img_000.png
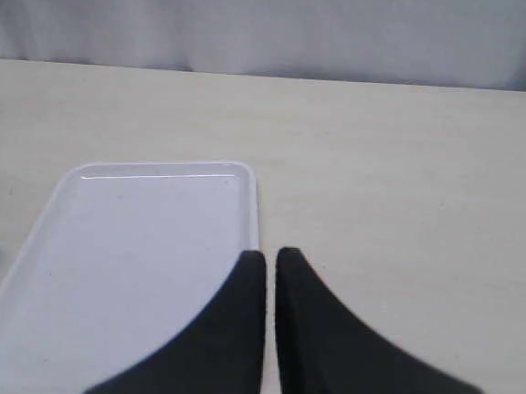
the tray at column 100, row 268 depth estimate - 37.9 centimetres.
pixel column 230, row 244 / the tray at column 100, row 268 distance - 11.0 centimetres.
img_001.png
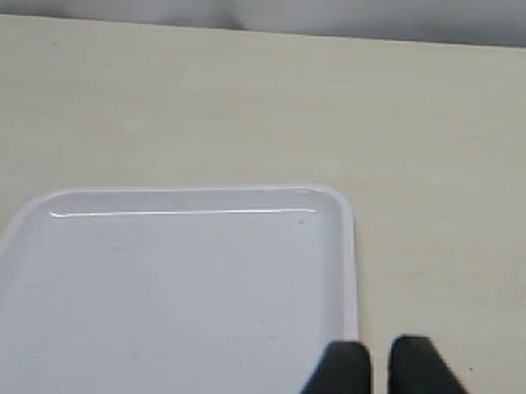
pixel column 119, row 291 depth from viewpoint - 43.7 centimetres.
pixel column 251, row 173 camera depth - 53.1 centimetres.
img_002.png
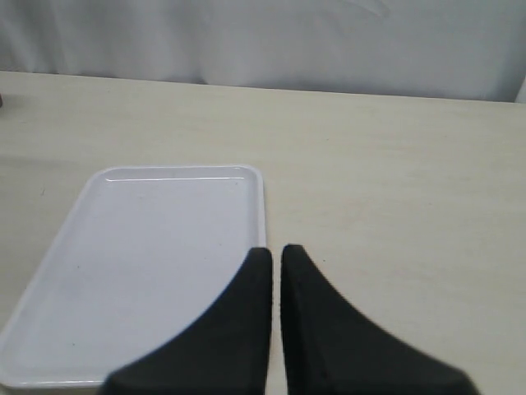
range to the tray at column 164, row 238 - 40.3 centimetres.
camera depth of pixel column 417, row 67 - 67.7 centimetres.
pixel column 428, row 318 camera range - 32.6 centimetres.
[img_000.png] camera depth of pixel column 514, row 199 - 45.8 centimetres.
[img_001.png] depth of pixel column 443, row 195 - 49.3 centimetres.
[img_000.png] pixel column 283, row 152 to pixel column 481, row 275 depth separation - 15.2 centimetres.
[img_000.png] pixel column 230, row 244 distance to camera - 40.2 centimetres.
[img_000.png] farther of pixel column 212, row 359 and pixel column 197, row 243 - Pixel column 197, row 243.
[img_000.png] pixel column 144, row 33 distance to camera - 71.4 centimetres.
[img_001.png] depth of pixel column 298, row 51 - 70.2 centimetres.
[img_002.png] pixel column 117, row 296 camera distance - 34.6 centimetres.
